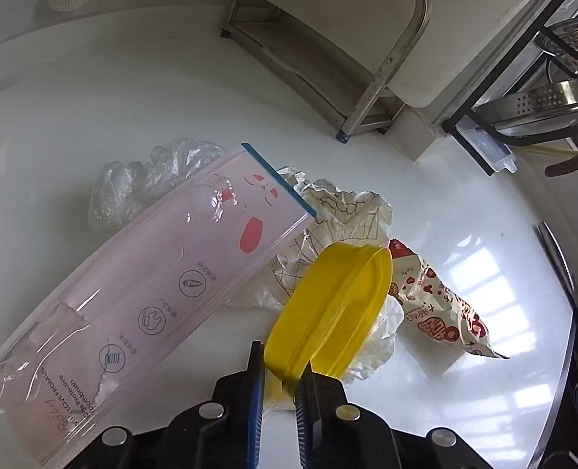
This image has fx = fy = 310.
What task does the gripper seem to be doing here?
It seems to be picking up or clearing away loose items and wrappers from a white surface.
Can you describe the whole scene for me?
A black gripper is at a round yellow object on a white surface, with crumpled wrappers and a clear plastic bag nearby. A long see-through package with pinkish areas and printed symbols lies on the left. Metal racks and some kitchen utensils are visible toward the top and right.
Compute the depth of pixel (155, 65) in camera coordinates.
9.9 in
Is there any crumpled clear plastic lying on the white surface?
Yes, there is a crumpled piece of clear plastic on the surface.
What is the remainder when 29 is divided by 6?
The remainder is 5.
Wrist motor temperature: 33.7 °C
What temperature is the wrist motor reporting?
33.7 °C
